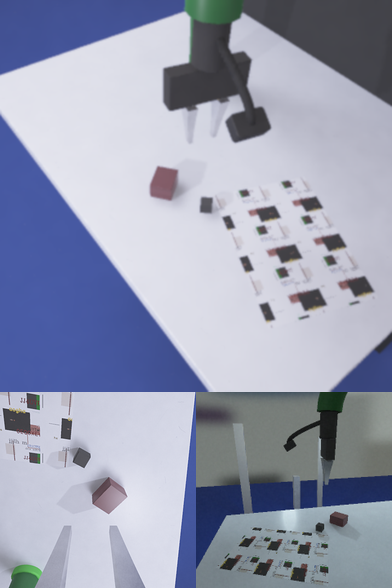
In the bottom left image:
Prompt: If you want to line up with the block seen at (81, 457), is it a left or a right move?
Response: left

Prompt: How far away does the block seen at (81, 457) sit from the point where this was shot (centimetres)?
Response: 28.2

